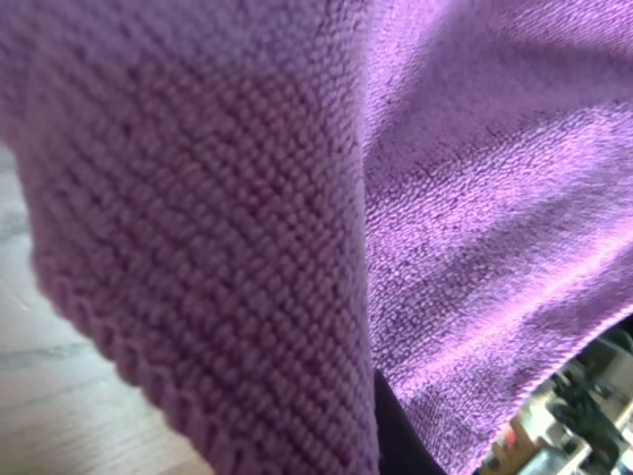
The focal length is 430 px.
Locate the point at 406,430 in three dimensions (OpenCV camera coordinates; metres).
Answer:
(0.014, 0.029, 0.064)

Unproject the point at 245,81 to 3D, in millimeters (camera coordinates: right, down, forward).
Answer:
(-11, -25, 68)

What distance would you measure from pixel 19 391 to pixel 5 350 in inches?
0.79

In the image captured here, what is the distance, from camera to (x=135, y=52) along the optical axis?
0.060 meters

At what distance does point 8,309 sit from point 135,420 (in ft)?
0.270

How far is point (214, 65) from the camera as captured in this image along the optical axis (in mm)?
65

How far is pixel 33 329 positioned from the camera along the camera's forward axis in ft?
0.469

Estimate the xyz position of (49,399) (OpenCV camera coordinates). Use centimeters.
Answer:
(-9.7, 5.9, 16.1)

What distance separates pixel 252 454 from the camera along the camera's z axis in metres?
0.056

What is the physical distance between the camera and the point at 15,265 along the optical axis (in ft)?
0.424

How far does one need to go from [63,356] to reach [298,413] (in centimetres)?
13.0

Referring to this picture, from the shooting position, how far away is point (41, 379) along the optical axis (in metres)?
0.155

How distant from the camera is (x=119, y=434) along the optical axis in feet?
0.627

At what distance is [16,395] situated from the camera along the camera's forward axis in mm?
153

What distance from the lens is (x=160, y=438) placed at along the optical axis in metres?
0.207

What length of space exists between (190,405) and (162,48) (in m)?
0.048
